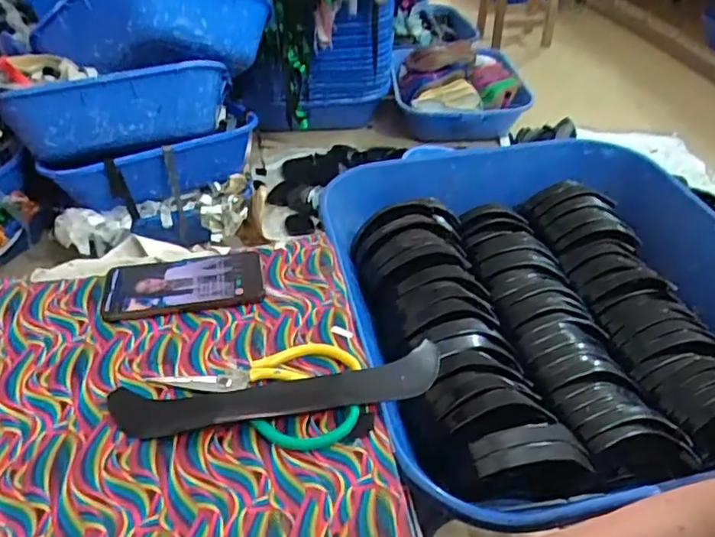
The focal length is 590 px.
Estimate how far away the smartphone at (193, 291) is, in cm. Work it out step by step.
Opposite edges: (101, 298), (263, 276)
Real span across the view ≈ 17.1 cm
Span in the image = √((263 − 101)² + (298 − 276)²) = 163 px
Distance = focal length × real span / span in the image = 590 × 17.1 / 163 = 61.9 cm
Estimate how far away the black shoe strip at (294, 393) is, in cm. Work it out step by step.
Opposite edges: (111, 417), (440, 366)
Real span across the view ≈ 28.8 cm
Span in the image = √((440 − 111)² + (417 − 366)²) = 333 px
Distance = focal length × real span / span in the image = 590 × 28.8 / 333 = 51.0 cm
